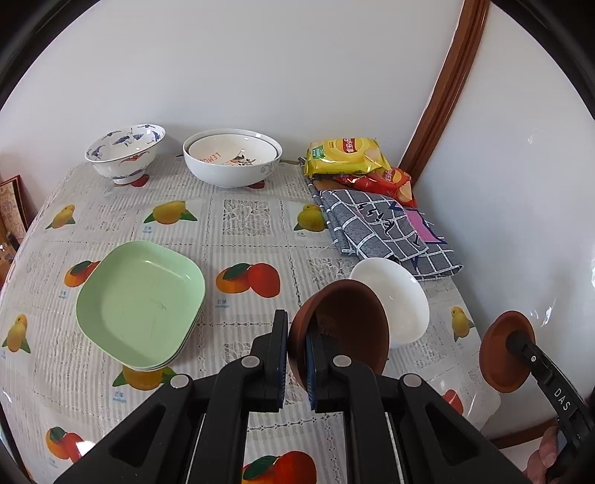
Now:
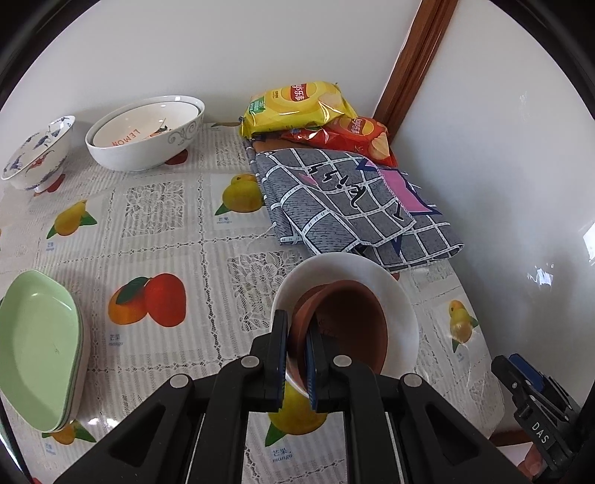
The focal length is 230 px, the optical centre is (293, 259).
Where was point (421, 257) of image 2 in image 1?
[431, 272]
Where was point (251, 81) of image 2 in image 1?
[309, 129]
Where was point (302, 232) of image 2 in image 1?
[357, 246]
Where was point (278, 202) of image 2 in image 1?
[340, 226]
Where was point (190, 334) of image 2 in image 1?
[283, 303]
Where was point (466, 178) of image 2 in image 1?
[470, 217]
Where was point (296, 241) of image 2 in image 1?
[350, 253]
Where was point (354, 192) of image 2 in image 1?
[387, 225]
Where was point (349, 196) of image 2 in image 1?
[384, 227]
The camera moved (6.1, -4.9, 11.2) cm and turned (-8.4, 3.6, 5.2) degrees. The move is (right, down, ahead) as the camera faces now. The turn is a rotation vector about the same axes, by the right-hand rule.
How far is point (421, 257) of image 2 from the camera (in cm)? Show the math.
Match in image 1: (431, 272)
Lens distortion: too large to triangulate
Estimated depth ≈ 26.1 cm
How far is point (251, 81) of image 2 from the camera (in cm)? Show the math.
Match in image 1: (309, 129)
Lens distortion: too large to triangulate
Estimated depth ≈ 34.5 cm
